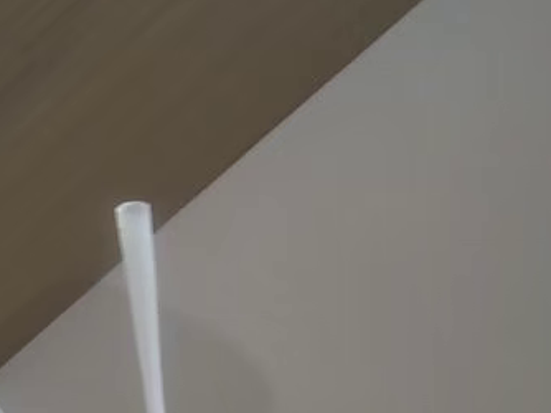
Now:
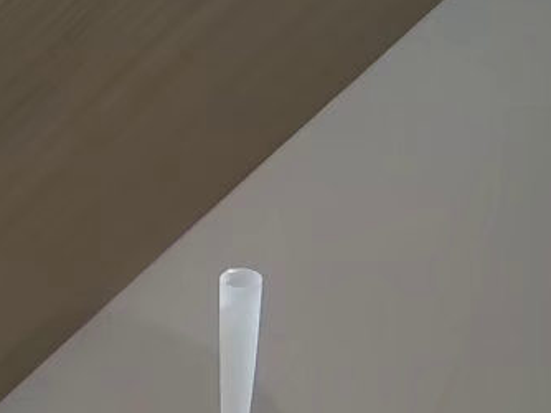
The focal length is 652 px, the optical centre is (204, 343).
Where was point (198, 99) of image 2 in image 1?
[188, 82]
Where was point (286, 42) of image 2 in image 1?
[273, 29]
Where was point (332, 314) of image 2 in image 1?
[316, 293]
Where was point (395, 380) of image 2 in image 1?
[374, 357]
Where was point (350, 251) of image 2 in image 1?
[335, 233]
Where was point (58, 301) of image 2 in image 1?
[54, 273]
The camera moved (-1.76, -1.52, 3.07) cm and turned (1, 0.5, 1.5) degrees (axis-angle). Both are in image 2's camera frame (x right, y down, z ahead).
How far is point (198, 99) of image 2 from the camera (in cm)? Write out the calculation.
In image 1: (188, 82)
Lens distortion: small
Corrected for the turn = (188, 82) rotated by (-1, -0.5, -1.5) degrees = (176, 96)
Parallax in x = 176 - 198 = -22 px
Pixels from centre = 176 - 204 = -28 px
Depth = (focal length * move right - pixels from centre * move ahead) / parallax = (652 * (-1.76) - (-28) * 3.07) / (-22) = (-1147.52 - (-85.96)) / (-22) = -1061.56 / (-22) = 48.3 cm
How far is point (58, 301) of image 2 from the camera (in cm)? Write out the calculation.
In image 1: (54, 273)
Lens distortion: small
Corrected for the turn = (54, 273) rotated by (-1, -0.5, -1.5) degrees = (47, 288)
Parallax in y = 288 - 301 = -13 px
Pixels from centre = 288 - 343 = -55 px
Depth = (focal length * move down - pixels from centre * move ahead) / parallax = (652 * (-1.52) - (-55) * 3.07) / (-13) = (-991.04 - (-168.85)) / (-13) = -822.19 / (-13) = 63.2 cm
